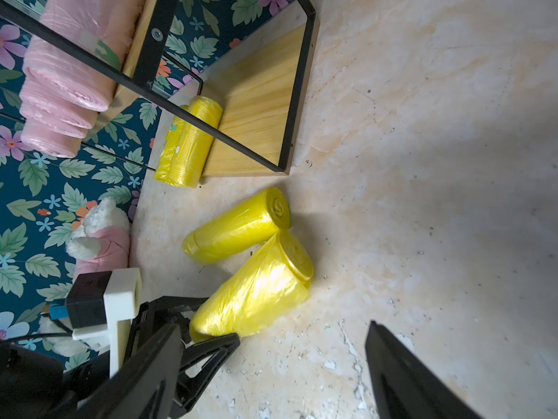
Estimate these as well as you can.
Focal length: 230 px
[INFO] sideways and up-down end effector shift to the pink roll located at (36, 95): left 189 millimeters, then up 77 millimeters
[INFO] lateral correction for the shelved yellow roll located at (189, 157): left
[INFO] measured depth of the pink roll located at (36, 95): 189 millimeters
[INFO] forward TCP travel left to the shelved yellow roll located at (189, 157): 298 millimeters
